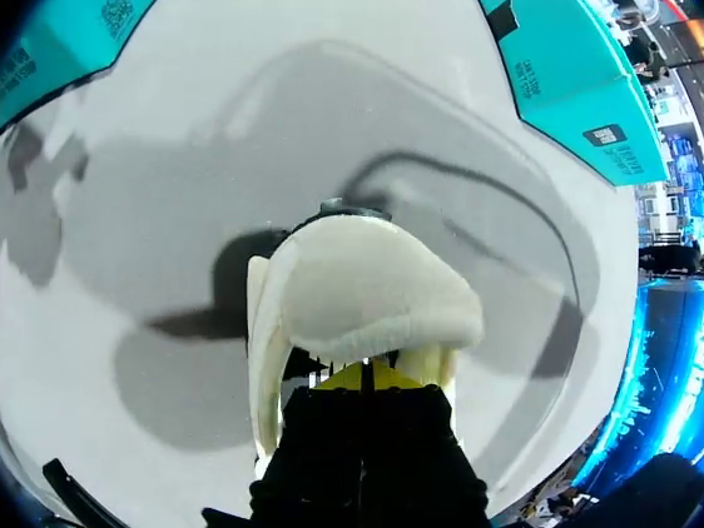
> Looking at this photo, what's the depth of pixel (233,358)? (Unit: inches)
roughly 5.9 inches
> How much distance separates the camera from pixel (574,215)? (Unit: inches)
roughly 9.9 inches
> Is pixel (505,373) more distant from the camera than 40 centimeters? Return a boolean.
false
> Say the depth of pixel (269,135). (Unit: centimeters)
roughly 15.0 centimeters
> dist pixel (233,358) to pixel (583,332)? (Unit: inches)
roughly 17.2 inches
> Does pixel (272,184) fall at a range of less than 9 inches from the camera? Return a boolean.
true
